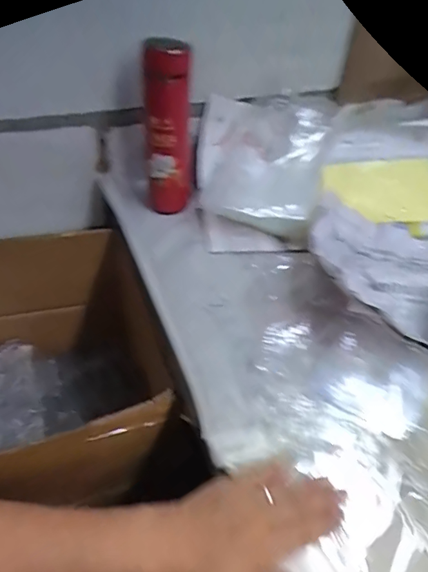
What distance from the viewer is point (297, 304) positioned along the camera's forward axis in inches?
21.22

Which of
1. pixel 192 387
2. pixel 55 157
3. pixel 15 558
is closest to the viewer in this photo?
pixel 15 558

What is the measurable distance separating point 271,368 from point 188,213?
313mm

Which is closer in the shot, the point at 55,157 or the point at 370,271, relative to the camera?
the point at 370,271

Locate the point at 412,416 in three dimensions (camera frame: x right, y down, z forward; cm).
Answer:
(20.4, 13.4, 46.3)

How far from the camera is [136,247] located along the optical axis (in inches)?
25.13

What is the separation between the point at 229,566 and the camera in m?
0.330

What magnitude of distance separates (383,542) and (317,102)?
0.671m

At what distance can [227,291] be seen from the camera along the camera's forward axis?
0.585 meters

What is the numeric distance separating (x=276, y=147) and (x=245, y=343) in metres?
0.376

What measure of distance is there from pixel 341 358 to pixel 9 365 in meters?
0.516

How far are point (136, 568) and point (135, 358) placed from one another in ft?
1.590

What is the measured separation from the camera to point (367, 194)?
2.395ft

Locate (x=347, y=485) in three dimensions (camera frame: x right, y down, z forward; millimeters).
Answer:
(118, 176, 398)

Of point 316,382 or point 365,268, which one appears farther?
point 365,268

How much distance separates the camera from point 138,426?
1.586 feet

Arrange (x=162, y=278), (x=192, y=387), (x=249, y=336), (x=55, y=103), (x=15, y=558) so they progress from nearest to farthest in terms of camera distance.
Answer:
(x=15, y=558)
(x=192, y=387)
(x=249, y=336)
(x=162, y=278)
(x=55, y=103)

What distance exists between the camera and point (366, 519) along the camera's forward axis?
377mm

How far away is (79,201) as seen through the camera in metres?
0.885

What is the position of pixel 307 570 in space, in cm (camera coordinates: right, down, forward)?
(7.1, 21.5, 34.1)

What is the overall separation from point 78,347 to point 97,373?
0.189 feet

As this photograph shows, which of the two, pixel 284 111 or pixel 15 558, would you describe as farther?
pixel 284 111

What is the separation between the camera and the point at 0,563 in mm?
333
